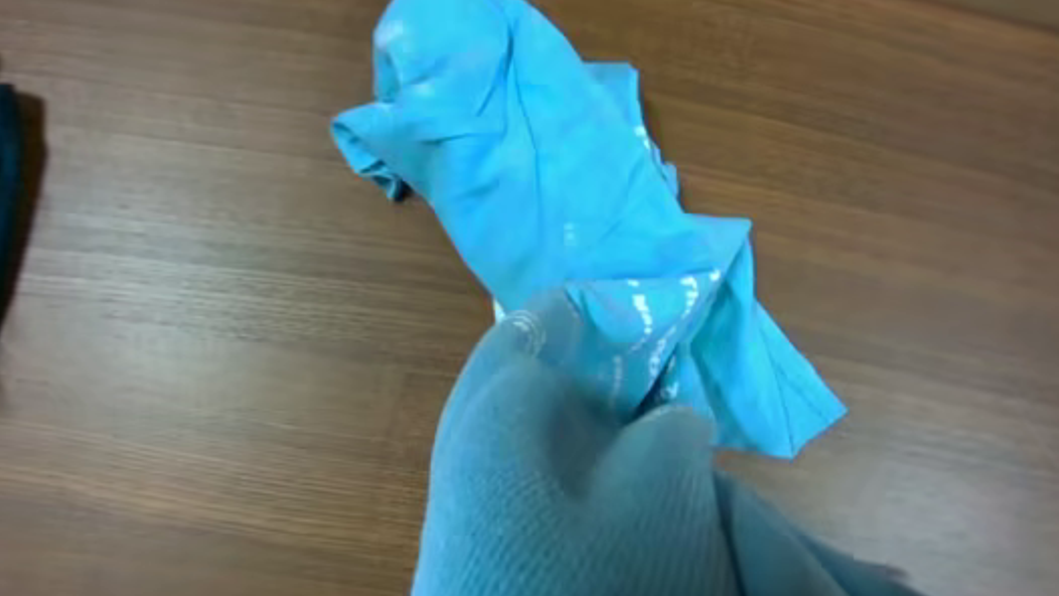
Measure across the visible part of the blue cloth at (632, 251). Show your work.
True size ~ 32.6 cm
Edge pixels: (385, 16), (821, 432)
Size in the image = sqrt((821 - 385)**2 + (432 - 16)**2) = 603 px
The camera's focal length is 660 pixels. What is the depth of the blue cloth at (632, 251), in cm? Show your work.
Depth = focal length * true size / size in the image = 660 * 32.6 / 603 = 35.7 cm
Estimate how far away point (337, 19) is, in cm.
37.8
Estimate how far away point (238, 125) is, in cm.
36.8
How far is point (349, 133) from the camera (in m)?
0.34
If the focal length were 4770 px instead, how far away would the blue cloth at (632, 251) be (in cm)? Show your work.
Depth = focal length * true size / size in the image = 4770 * 32.6 / 603 = 257.9 cm
